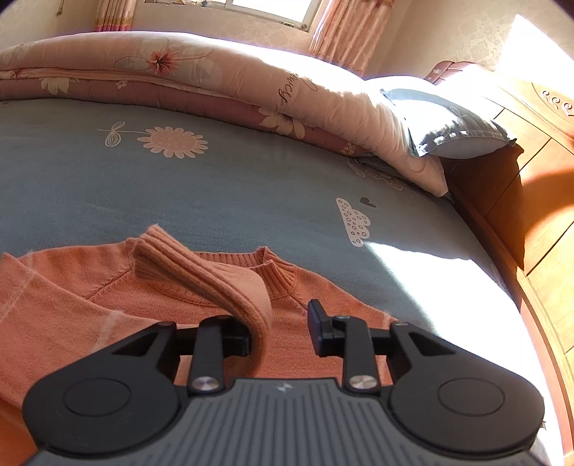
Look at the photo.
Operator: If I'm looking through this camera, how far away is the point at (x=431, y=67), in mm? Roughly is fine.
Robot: 1234 mm
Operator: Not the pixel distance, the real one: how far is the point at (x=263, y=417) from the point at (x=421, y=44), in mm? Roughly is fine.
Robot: 2177 mm
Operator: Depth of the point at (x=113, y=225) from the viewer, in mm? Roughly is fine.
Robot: 299 mm
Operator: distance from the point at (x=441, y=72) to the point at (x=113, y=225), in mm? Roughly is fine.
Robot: 1599 mm
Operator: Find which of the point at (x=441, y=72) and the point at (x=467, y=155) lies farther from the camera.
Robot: The point at (x=441, y=72)
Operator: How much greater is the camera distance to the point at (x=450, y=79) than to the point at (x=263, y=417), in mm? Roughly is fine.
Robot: 931 mm
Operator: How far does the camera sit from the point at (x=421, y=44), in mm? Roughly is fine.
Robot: 1335 mm
